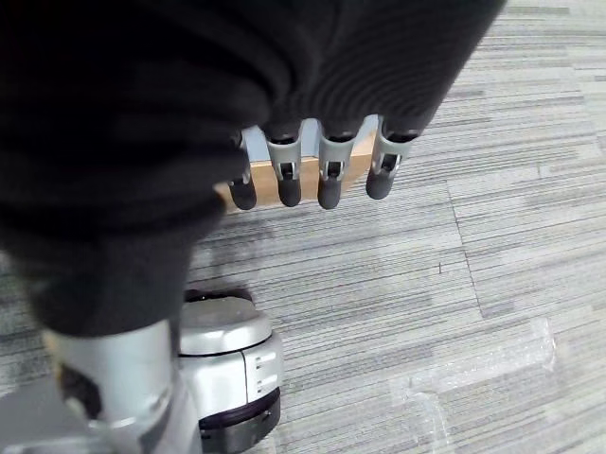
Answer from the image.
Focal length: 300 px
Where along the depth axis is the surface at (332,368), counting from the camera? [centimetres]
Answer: 52.9 centimetres
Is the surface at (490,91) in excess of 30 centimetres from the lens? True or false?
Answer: true
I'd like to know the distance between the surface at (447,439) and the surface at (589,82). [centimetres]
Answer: 87.8 centimetres
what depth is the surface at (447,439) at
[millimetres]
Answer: 531 millimetres
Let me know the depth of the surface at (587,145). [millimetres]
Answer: 679 millimetres
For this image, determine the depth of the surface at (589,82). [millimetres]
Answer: 703 millimetres
